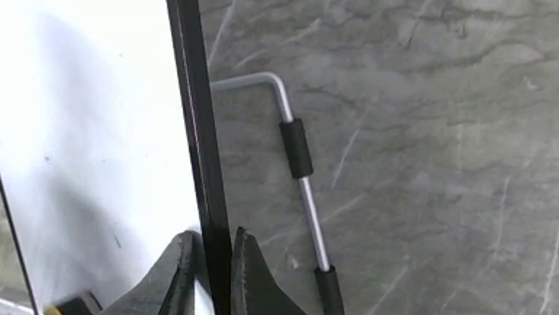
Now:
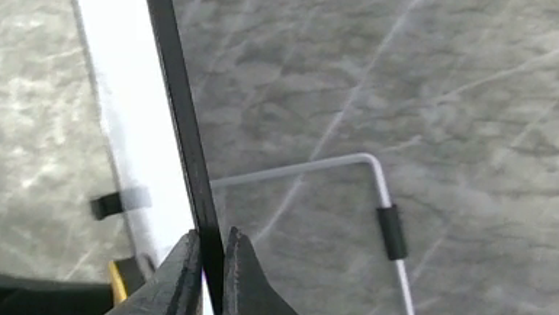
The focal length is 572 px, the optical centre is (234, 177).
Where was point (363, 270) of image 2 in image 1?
[283, 178]
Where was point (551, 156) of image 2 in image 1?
[460, 20]
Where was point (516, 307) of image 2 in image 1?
[443, 191]
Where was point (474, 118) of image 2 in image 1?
out of view
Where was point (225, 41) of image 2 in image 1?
out of view
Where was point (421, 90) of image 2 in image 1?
out of view
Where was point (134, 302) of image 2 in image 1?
on the gripper
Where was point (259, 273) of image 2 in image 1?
on the gripper
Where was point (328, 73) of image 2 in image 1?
out of view
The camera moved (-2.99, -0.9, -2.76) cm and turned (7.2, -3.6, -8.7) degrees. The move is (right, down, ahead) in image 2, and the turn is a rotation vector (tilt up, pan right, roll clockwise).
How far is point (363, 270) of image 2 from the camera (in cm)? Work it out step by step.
Same point in image 1: (283, 178)
Lens distortion: small
Without the rotation = (283, 178) rotated by (-7.2, 3.6, 8.7) degrees = (314, 261)
Shift in x = 314 − 363 = -49 px
Pixels from centre = 314 − 234 = 80 px
Depth = (focal length × move right − pixels from centre × move ahead) ÷ shift = (572 × (-2.99) − 80 × (-2.76)) ÷ (-49) = (-1710.28 − (-220.8)) ÷ (-49) = -1489.48 ÷ (-49) = 30.4 cm
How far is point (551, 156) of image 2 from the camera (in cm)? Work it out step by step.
Same point in image 1: (460, 20)
Lens distortion: small
Without the rotation = (460, 20) rotated by (-7.2, 3.6, 8.7) degrees = (513, 130)
Shift in x = 513 − 551 = -38 px
Pixels from centre = 513 − 234 = 279 px
Depth = (focal length × move right − pixels from centre × move ahead) ÷ shift = (572 × (-2.99) − 279 × (-2.76)) ÷ (-38) = (-1710.28 − (-770.04)) ÷ (-38) = -940.24 ÷ (-38) = 24.7 cm
